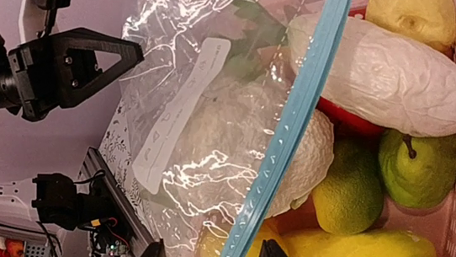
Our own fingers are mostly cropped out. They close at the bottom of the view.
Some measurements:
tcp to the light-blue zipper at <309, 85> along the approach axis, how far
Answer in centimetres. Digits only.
5.8
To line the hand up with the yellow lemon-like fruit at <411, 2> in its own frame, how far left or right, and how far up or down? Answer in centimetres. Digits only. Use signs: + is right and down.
[12.0, -8.6]
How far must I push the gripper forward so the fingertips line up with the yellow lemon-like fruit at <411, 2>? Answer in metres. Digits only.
0.084
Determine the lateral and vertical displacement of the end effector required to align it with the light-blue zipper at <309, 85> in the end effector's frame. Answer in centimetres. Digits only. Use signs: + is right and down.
[4.6, -4.1]
